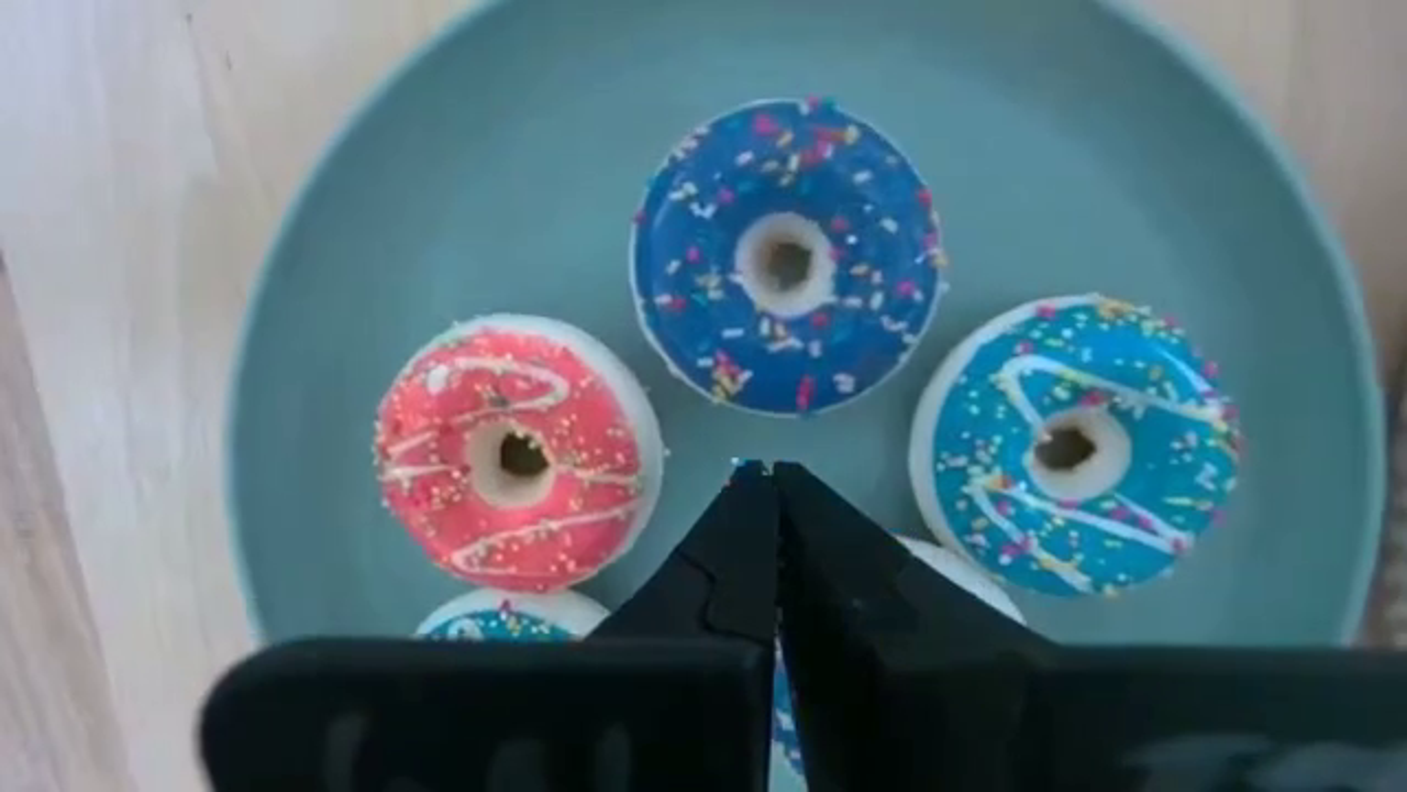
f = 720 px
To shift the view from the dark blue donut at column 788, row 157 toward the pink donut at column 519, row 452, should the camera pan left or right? left
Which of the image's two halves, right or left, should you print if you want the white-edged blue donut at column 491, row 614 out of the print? right
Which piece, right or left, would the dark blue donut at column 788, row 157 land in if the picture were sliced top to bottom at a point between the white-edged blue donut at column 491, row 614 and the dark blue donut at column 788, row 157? right
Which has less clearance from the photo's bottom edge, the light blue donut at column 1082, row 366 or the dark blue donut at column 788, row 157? the light blue donut
